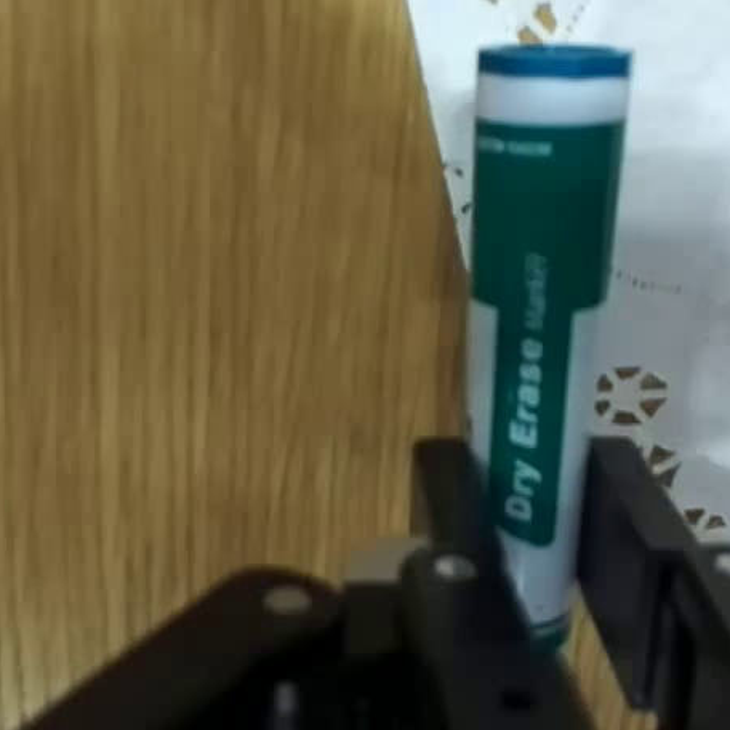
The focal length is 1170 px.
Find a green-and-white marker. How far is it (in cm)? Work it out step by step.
Location: (551, 85)
Endpoints: (470, 337), (593, 348)
Apparent size = sqrt((593 - 470)^2 + (348 - 337)^2) = 123 px
Physical size: about 1.5 cm
Depth = focal length * physical size / apparent size = 1170 * 1.5 / 123 = 14.3 cm
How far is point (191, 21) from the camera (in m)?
0.175
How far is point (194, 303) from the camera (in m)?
0.190
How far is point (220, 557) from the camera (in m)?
0.205
